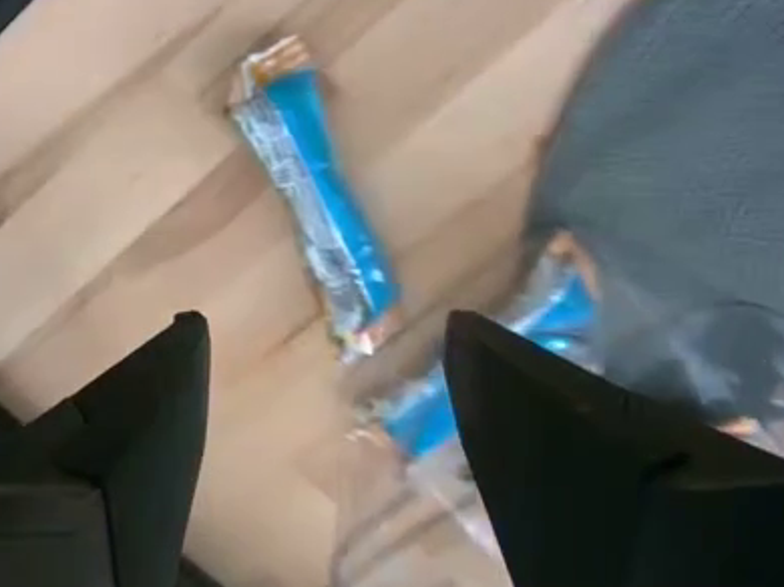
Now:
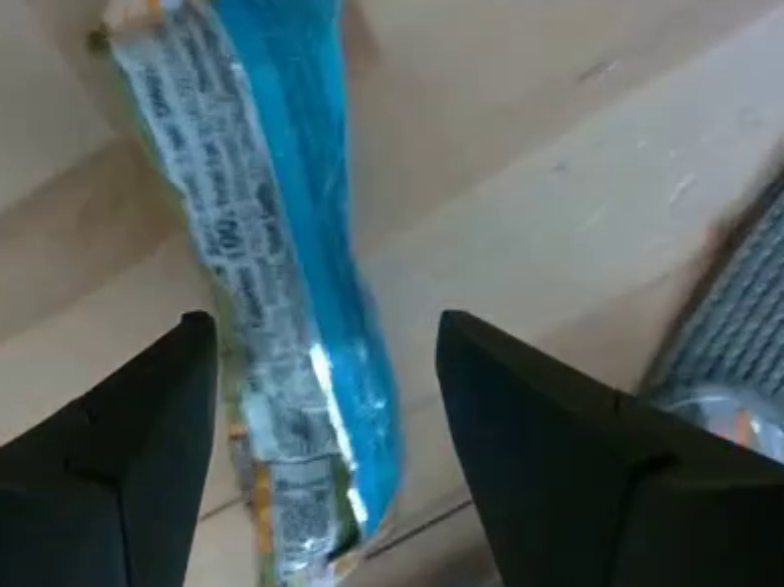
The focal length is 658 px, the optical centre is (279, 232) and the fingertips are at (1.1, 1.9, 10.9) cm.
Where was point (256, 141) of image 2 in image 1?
[288, 137]
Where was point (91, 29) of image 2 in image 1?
[223, 108]
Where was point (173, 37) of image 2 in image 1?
[252, 104]
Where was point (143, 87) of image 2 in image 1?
[244, 126]
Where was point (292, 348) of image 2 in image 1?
[321, 225]
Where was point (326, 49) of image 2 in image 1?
[310, 99]
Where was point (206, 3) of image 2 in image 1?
[262, 90]
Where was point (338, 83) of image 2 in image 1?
[318, 112]
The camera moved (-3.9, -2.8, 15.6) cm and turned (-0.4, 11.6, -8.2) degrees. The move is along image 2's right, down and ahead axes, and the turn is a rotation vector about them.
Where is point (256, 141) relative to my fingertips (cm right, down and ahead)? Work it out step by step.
In image 1: (288, 137)
Lens distortion: small
With the camera's turn undone = (288, 137) rotated by (0.4, -11.6, 8.2) degrees = (168, 123)
Disparity in x = 168 - 256 = -88 px
Pixels from centre = 168 - 279 = -111 px
Depth = (focal length * move right - pixels from centre * move ahead) / disparity = (658 * (-3.9) - (-111) * 15.6) / (-88) = (-2566.2 - (-1731.6)) / (-88) = -834.6 / (-88) = 9.5 cm
Right of the camera = (x - centre x) * depth / focal length = (256 - 279) * 9.5 / 658 = -0.3 cm
Down from the camera = (y - centre y) * depth / focal length = (141 - 232) * 9.5 / 658 = -1.3 cm
Offset = (right, down, depth) - fingertips = (-0.3, -1.3, 9.5) - (1.1, 1.9, 10.9) = (-1.4, -3.2, -1.4) cm
Is that point where the fingertips would close? no
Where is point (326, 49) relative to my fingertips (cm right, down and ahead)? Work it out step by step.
In image 1: (310, 99)
Lens distortion: small
With the camera's turn undone = (310, 99) rotated by (0.4, -11.6, 8.2) degrees = (196, 89)
Disparity in x = 196 - 326 = -130 px
Pixels from centre = 196 - 279 = -83 px
Depth = (focal length * move right - pixels from centre * move ahead) / disparity = (658 * (-3.9) - (-83) * 15.6) / (-130) = (-2566.2 - (-1294.8)) / (-130) = -1271.4 / (-130) = 9.8 cm
Right of the camera = (x - centre x) * depth / focal length = (326 - 279) * 9.8 / 658 = 0.7 cm
Down from the camera = (y - centre y) * depth / focal length = (49 - 232) * 9.8 / 658 = -2.7 cm
Offset = (right, down, depth) - fingertips = (0.7, -2.7, 9.8) - (1.1, 1.9, 10.9) = (-0.4, -4.6, -1.1) cm
Is that point where the fingertips would close? no
